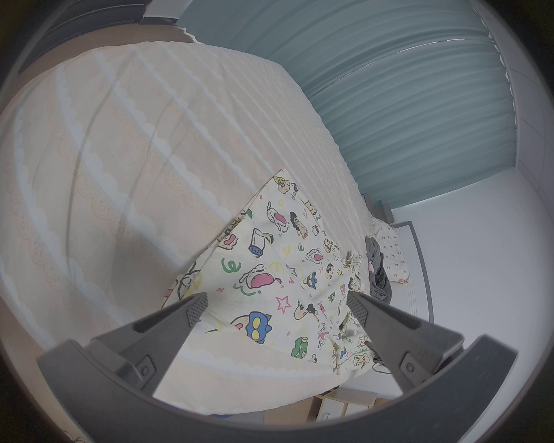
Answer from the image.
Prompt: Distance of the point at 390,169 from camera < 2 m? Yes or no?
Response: yes

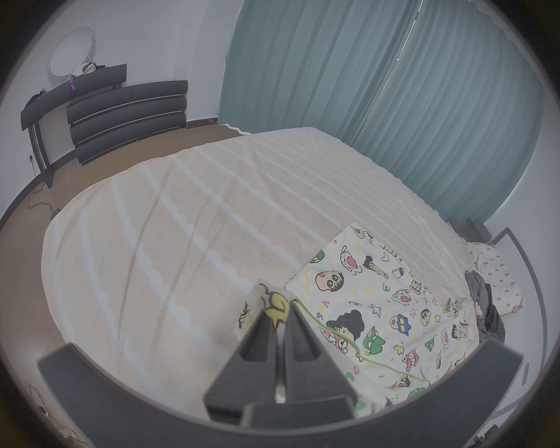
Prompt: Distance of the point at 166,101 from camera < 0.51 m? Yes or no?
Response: no

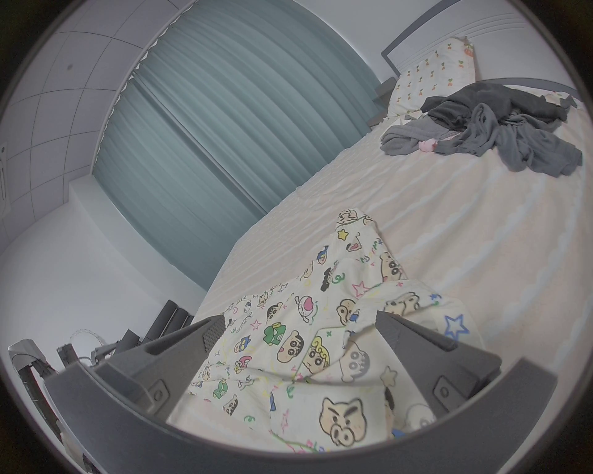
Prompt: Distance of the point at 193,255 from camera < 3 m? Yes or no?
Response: yes

